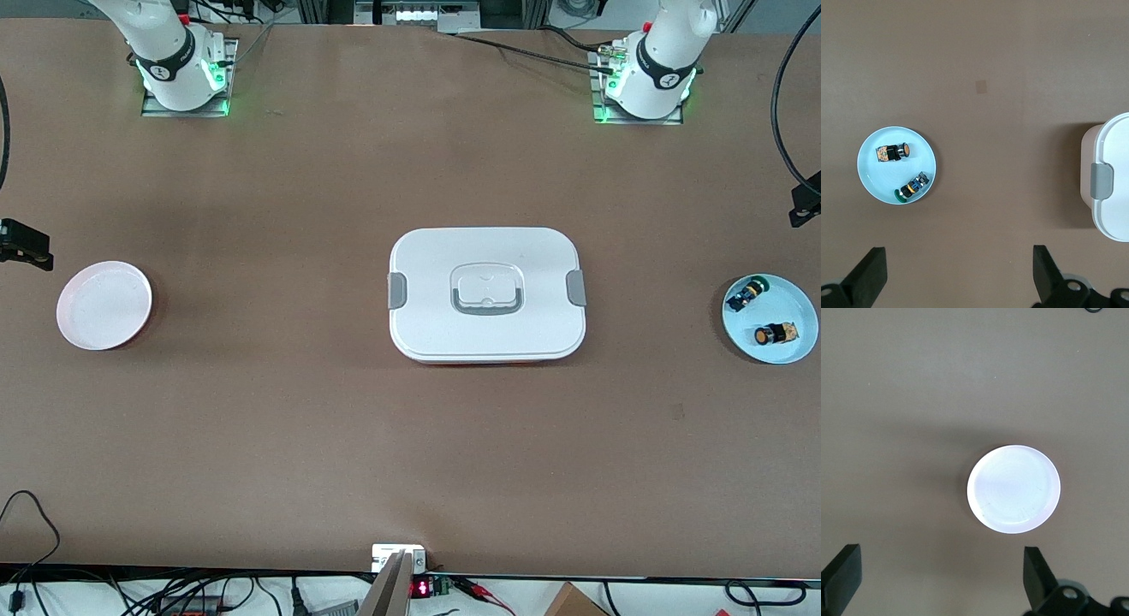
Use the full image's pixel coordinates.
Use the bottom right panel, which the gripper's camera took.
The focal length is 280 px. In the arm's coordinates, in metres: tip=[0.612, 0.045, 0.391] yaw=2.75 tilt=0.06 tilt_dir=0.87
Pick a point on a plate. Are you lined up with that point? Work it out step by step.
Plate: at (1014, 489)
Going straight down, the gripper lands at: (959, 447)
Offset right in the image: about 0.109 m
Offset up in the image: about -0.086 m
Image right, in the arm's axes = (cos(yaw), sin(yaw)) = (cos(2.75), sin(2.75)) = (-0.924, 0.382)
Image up, in the arm's axes = (-sin(yaw), cos(yaw)) = (-0.382, -0.924)
Move = offset right * image right + offset up * image up = 0.109 * (-0.924, 0.382) + (-0.086) * (-0.382, -0.924) = (-0.068, 0.121) m
Target = tip + move = (0.612, 0.045) + (-0.068, 0.121) = (0.544, 0.166) m
Length of the move = sqrt((-0.068)^2 + 0.121^2) = 0.139 m
Lined up (within 0.02 m)? 0.139 >= 0.02, so no
